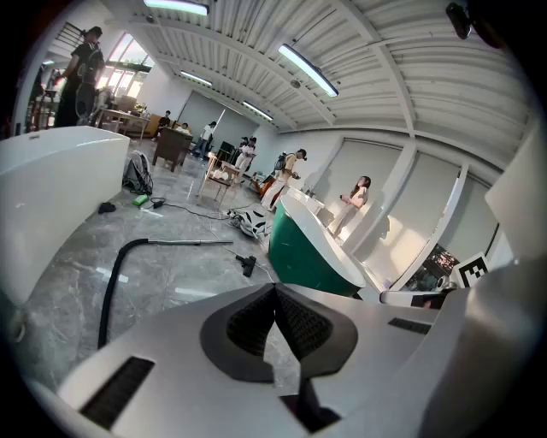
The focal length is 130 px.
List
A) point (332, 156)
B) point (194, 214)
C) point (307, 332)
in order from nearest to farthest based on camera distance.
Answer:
point (307, 332) → point (194, 214) → point (332, 156)

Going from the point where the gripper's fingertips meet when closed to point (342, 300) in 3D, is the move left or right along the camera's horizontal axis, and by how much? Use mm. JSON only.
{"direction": "right", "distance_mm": 36}

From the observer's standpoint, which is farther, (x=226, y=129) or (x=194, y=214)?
(x=226, y=129)

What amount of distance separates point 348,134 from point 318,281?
3368 mm

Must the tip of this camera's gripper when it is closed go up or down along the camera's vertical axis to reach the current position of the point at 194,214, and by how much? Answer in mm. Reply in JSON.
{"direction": "up", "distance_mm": 124}

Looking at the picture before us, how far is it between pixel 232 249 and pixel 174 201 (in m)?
0.98

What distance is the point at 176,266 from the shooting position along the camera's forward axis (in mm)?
763

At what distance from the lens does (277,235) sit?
4.315 ft

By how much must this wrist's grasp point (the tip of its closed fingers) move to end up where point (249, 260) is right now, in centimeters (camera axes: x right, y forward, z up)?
(-23.3, 109.4, -33.6)

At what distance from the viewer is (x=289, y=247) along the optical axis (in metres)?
1.16

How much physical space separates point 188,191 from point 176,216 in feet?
2.65

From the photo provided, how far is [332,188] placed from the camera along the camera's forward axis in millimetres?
2777

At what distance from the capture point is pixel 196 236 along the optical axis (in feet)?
3.70

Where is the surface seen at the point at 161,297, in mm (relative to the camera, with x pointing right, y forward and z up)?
(-633, 538, -443)

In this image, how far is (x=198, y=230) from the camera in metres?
1.22

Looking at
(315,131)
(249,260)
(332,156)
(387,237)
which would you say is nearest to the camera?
(249,260)

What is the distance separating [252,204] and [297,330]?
2937 millimetres

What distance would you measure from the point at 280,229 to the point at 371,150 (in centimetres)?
266.1

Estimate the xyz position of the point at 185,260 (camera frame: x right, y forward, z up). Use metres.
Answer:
(-0.658, 0.853, -0.307)

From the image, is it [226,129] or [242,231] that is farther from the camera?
[226,129]

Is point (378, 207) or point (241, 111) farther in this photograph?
point (241, 111)

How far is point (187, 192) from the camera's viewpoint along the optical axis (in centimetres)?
175.7

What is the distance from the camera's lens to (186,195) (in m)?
1.67

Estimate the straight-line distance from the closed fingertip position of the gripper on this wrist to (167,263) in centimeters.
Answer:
100.1

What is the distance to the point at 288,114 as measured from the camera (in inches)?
147.85

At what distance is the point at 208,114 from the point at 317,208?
211.76 inches

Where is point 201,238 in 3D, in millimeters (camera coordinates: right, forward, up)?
(-688, 1151, -175)
